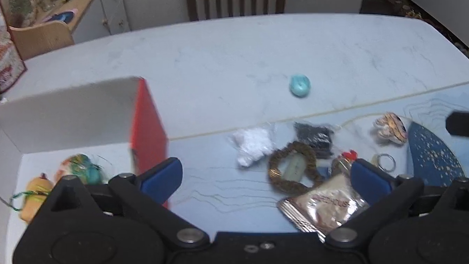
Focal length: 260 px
Q1. Tell me the width of the teal ball @ [300, 85] in the real world.
(A) 0.9 centimeters
(B) 0.5 centimeters
(C) 3.4 centimeters
(D) 1.8 centimeters
A1. C

Q2. Tell me the distance from the viewpoint to the table @ [343, 57].
(A) 81.7 centimeters
(B) 48.3 centimeters
A2. B

Q3. Pick the nearer of the teal ball @ [300, 85] and the red box @ [148, 127].
(A) the teal ball
(B) the red box
A3. B

